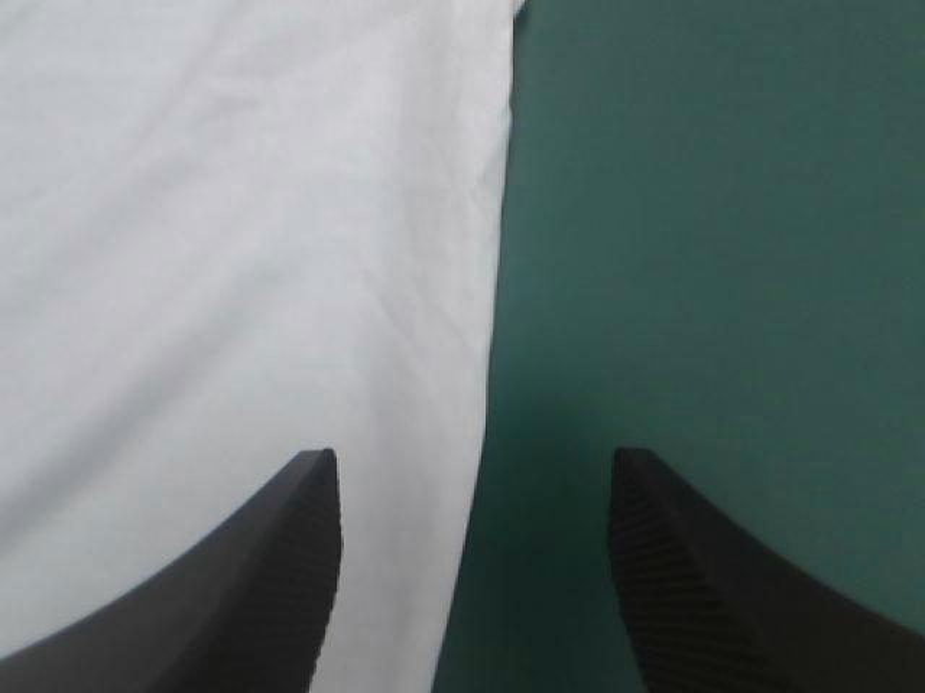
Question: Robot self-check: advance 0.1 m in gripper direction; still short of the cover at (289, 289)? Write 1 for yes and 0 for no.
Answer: 0

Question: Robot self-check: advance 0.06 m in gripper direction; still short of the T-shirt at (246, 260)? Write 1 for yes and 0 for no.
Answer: 1

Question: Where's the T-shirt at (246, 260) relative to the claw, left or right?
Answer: I'm going with left.

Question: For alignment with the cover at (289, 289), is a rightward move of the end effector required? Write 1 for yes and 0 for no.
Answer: 0

